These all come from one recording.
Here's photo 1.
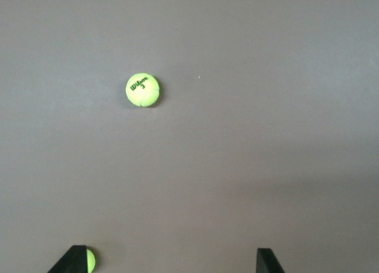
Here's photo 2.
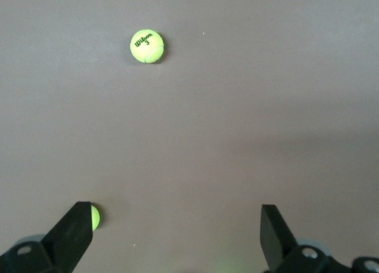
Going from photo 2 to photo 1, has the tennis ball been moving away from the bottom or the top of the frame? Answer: the top
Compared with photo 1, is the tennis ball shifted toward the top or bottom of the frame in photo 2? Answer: top
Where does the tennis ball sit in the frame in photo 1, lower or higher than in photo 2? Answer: lower
